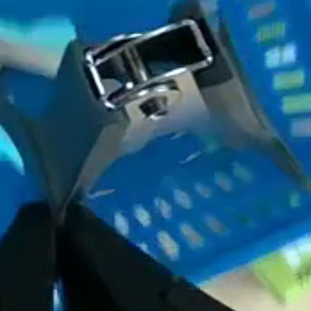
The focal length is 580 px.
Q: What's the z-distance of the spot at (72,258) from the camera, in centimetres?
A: 9.0 centimetres
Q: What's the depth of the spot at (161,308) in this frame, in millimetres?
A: 72 millimetres
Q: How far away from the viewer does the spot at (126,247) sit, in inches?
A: 3.5 inches
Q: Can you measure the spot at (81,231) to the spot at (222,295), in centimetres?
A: 13.2 centimetres
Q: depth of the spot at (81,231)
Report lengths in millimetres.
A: 95 millimetres
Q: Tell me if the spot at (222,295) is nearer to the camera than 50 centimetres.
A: yes
